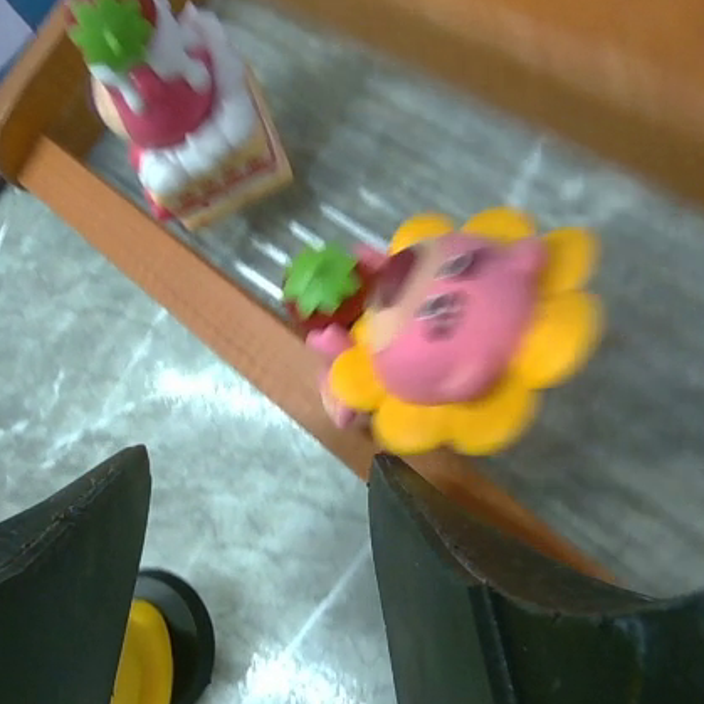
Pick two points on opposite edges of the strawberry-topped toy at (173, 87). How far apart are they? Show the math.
Actual size ~ 4.1 cm
Edges: (104, 123), (237, 56)
Size in pixels = sqrt((237 - 104)**2 + (123 - 56)**2) = 149 px
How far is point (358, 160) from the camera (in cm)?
21.6
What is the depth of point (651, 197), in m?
0.18
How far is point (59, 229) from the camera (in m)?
0.26
